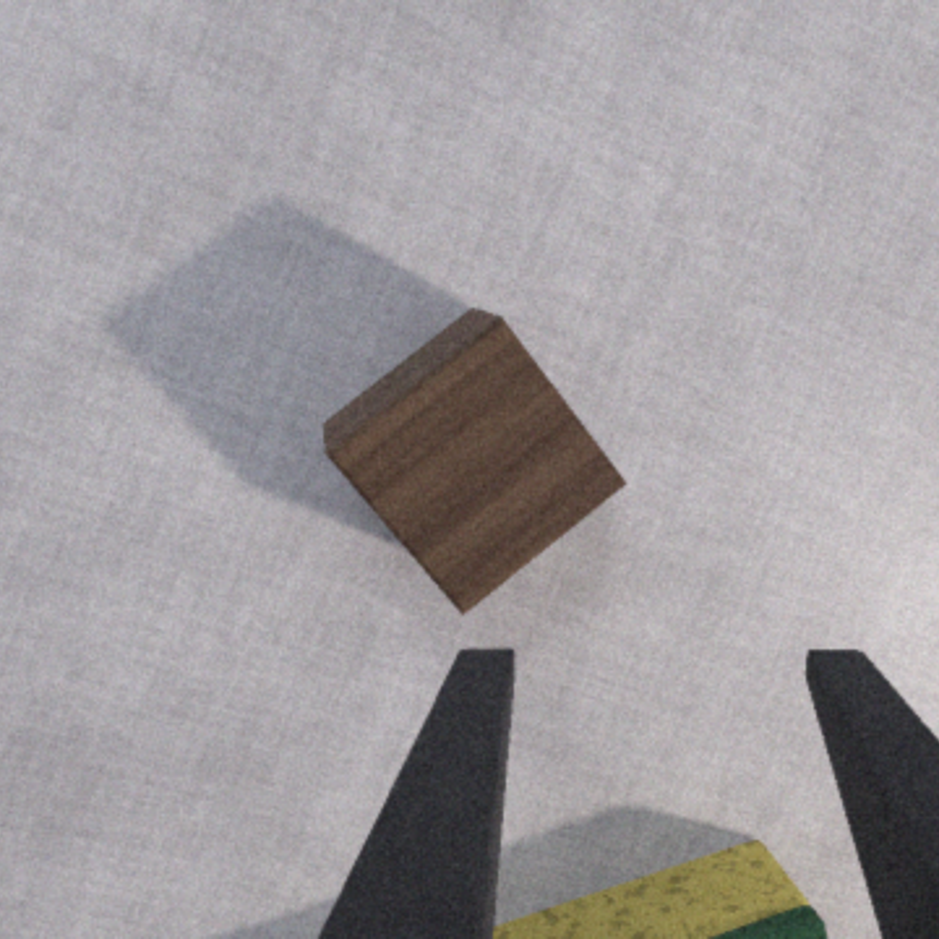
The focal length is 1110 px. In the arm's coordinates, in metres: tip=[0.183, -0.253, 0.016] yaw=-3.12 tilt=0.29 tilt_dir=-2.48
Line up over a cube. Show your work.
Cube: pixel (470, 457)
Spot straight below the gripper: (539, 522)
Offset right in the image ≈ -0.013 m
Offset up in the image ≈ 0.012 m
Image right, in the arm's axes = (cos(yaw), sin(yaw)) = (cos(-3.12), sin(-3.12)) = (-1.000, -0.022)
Image up, in the arm's axes = (-sin(yaw), cos(yaw)) = (0.022, -1.000)
Move = offset right × image right + offset up × image up = -0.013 × (-1.000, -0.022) + 0.012 × (0.022, -1.000) = (0.013, -0.012) m
Target = tip + move = (0.183, -0.253) + (0.013, -0.012) = (0.196, -0.265) m
Distance to move = √(0.013² + (-0.012)²) = 0.018 m
Already lined up (within 0.02 m)? 0.018 < 0.02, so yes
